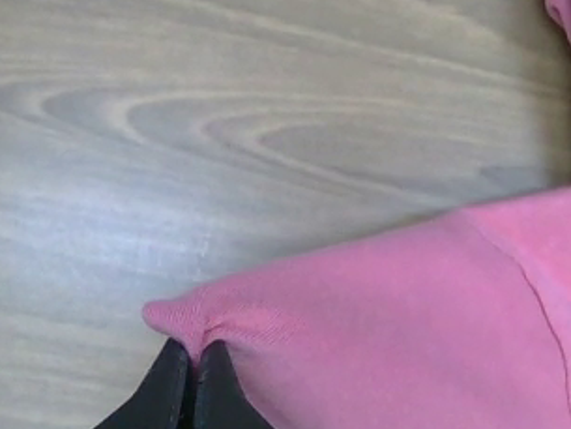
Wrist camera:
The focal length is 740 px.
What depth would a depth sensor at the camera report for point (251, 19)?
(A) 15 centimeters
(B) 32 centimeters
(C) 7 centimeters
B
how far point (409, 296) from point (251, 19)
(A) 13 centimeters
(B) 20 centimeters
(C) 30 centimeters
A
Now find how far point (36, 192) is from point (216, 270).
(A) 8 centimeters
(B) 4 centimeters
A
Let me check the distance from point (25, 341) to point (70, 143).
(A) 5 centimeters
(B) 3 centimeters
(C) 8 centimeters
C
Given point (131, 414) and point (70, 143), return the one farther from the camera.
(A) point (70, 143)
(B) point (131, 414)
A
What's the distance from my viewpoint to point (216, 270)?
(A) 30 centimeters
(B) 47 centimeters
A
